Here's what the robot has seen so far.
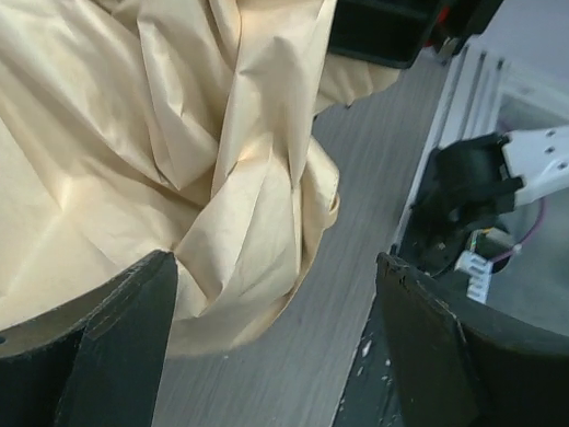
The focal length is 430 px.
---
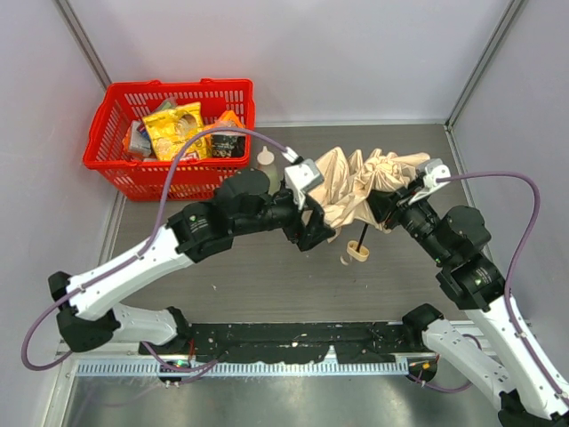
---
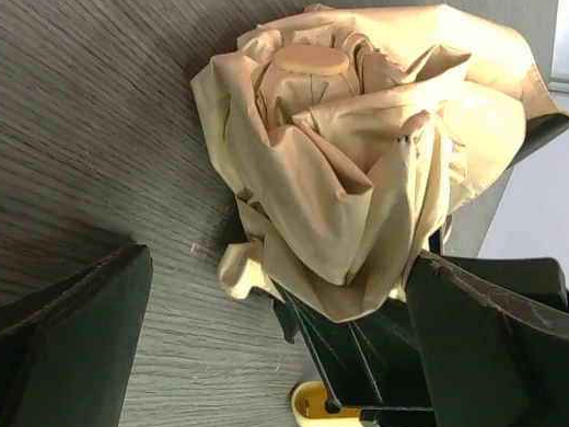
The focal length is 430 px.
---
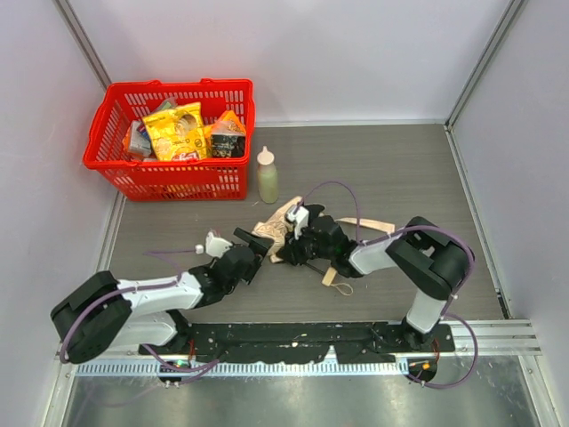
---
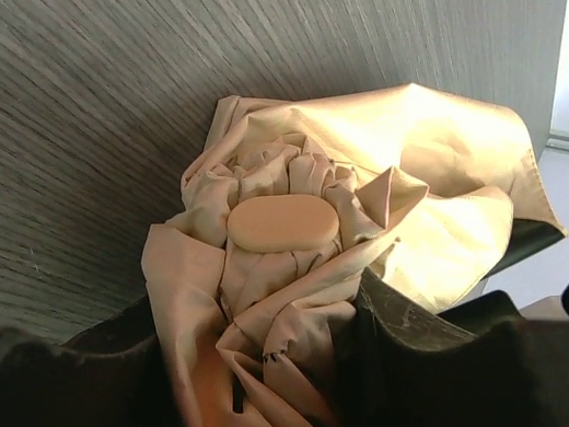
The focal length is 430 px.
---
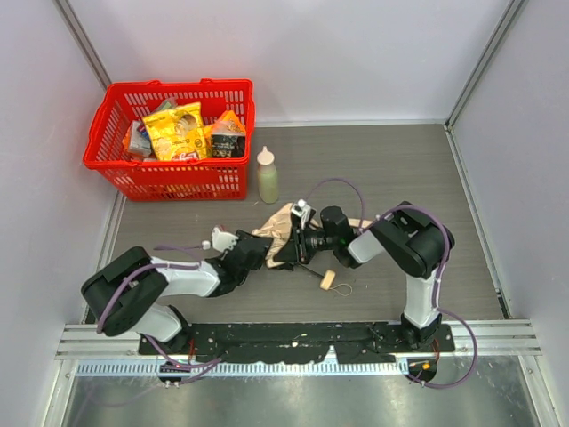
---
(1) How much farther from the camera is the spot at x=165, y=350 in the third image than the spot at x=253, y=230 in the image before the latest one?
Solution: 0.080 meters
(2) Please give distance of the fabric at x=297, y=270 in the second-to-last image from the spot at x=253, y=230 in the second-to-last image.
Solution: approximately 0.014 meters
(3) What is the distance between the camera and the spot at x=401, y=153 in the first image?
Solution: approximately 0.577 meters
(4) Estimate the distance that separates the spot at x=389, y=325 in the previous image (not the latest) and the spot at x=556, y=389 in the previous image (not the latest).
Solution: approximately 0.051 meters
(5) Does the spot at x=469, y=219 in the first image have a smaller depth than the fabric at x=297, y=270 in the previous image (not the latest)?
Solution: no
